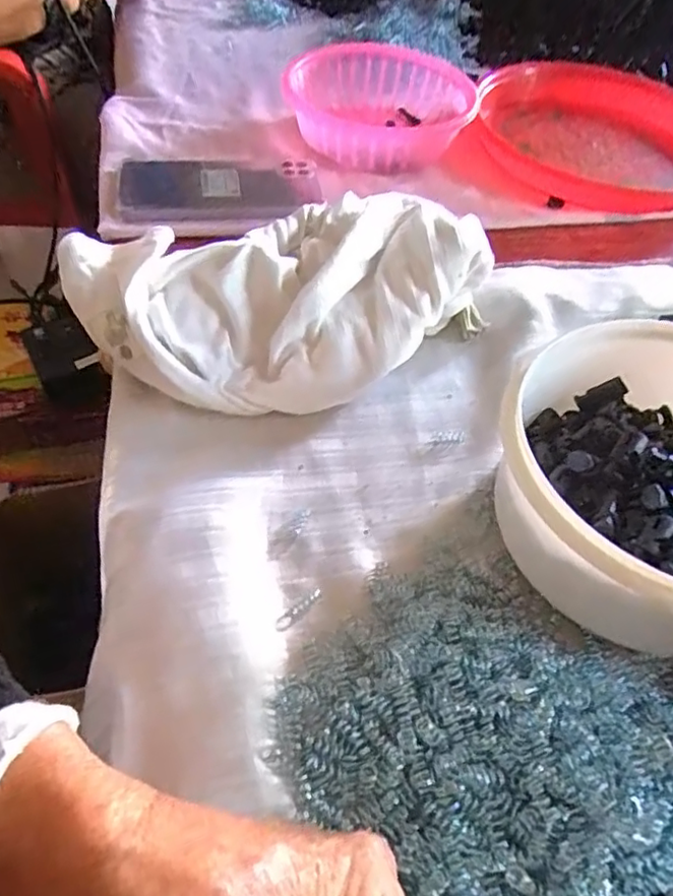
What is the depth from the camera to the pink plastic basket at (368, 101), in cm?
57.3
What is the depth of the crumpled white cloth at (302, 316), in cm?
38.9
